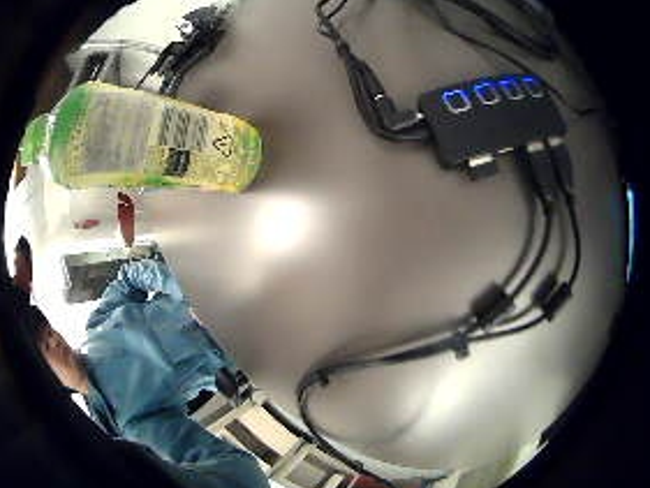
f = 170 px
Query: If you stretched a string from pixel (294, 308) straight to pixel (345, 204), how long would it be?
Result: Around 93 mm, point to point.
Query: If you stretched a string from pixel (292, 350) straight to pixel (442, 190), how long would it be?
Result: Around 175 mm, point to point.
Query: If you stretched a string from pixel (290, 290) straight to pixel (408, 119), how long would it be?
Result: Around 140 mm, point to point.
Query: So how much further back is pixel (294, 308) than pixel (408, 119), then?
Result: My estimate is 72 mm.
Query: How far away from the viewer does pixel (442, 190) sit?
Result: Estimated at 80 mm.
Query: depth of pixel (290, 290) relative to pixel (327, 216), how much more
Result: It's 25 mm farther away.
